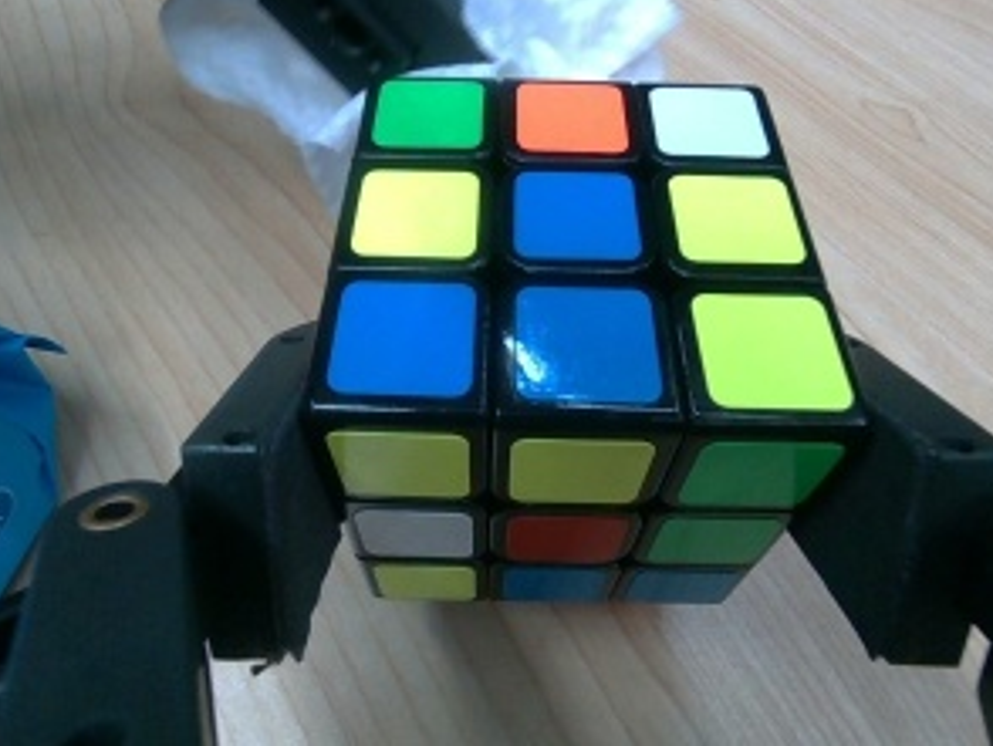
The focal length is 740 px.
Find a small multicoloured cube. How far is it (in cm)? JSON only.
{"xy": [582, 400], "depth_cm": 6.4}
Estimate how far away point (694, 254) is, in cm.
7.3
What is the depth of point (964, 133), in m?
0.209
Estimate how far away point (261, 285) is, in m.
0.170
